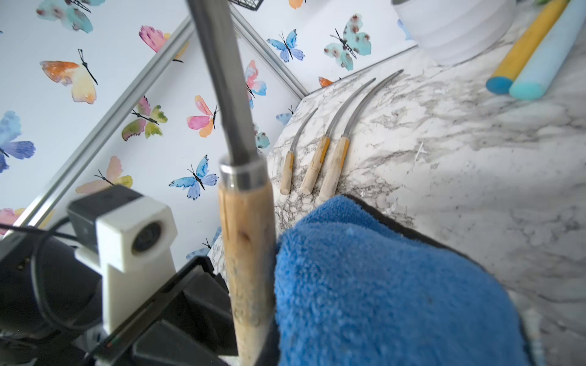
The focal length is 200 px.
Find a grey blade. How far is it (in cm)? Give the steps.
Pixel: (387, 80)
Edge pixels: (344, 130), (392, 74)
Apparent span = √((392 − 344)² + (130 − 74)²) = 74 px
Actual span ≈ 13.8 cm
Distance from the camera = focal length × actual span ÷ apparent span = 200 × 13.8 ÷ 74 = 37.3 cm
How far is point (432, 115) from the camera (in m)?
0.29
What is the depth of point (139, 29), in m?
0.55
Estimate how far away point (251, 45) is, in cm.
68.2
